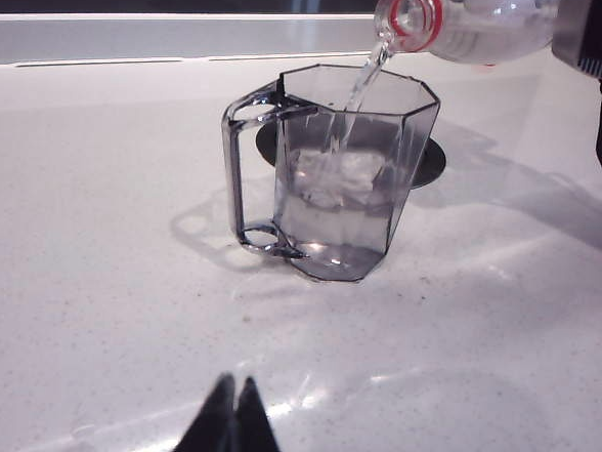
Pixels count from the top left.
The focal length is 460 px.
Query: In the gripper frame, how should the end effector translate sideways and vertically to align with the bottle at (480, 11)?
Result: right: 11.3 cm, up: 5.0 cm
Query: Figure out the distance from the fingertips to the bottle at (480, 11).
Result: 24.0 cm
